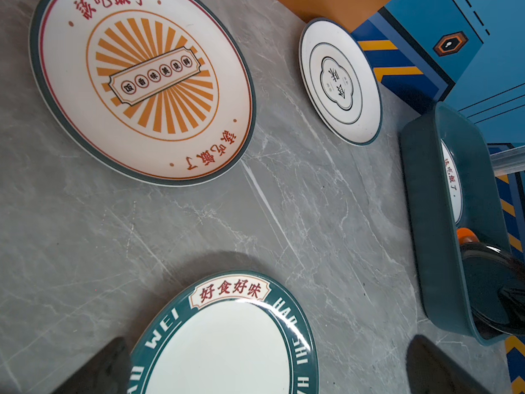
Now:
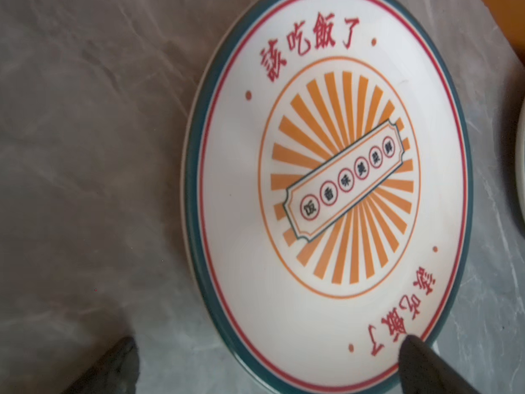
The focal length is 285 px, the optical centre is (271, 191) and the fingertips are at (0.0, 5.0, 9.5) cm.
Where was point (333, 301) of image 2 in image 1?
[156, 140]
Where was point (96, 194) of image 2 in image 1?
out of view
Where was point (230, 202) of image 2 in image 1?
[69, 77]
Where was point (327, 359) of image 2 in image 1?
[154, 166]
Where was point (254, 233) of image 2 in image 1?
[89, 96]
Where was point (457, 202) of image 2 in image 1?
[245, 94]
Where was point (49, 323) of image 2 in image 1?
out of view
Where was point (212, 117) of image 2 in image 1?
[44, 29]
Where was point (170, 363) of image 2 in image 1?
[45, 160]
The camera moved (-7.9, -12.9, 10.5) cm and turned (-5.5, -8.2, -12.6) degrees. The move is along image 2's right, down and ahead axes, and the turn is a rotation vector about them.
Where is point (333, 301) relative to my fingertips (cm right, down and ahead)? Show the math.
Match in image 1: (156, 140)
Lens distortion: small
Without the rotation = (156, 140) rotated by (5.5, 8.2, 12.6) degrees = (215, 95)
Disparity in y = 95 - 301 = -206 px
Pixels from centre = 95 - 191 = -96 px
Depth = (focal length * move down - pixels from centre * move ahead) / disparity = (285 * (-12.9) - (-96) * 10.5) / (-206) = (-3676.5 - (-1008)) / (-206) = -2668.5 / (-206) = 13.0 cm
Right of the camera ≈ 2.8 cm
Down from the camera ≈ 4.7 cm
From the fingertips = (right, down, depth) - fingertips = (2.8, 4.7, 13.0) - (0.0, 5.0, 9.5) = (2.8, -0.3, 3.5) cm
Between the fingers? no
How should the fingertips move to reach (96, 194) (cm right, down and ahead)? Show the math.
Match in image 1: out of view, so can't triangulate
Estimated depth ≈ 9.3 cm
Right of the camera = (x - centre x) * depth / focal length = (96 - 271) * 9.3 / 285 = -5.7 cm
Down from the camera = (y - centre y) * depth / focal length = (194 - 191) * 9.3 / 285 = 0.1 cm
From the fingertips = (right, down, depth) - fingertips = (-5.7, 0.1, 9.3) - (0.0, 5.0, 9.5) = (-5.7, -4.9, -0.2) cm
Between the fingers? no
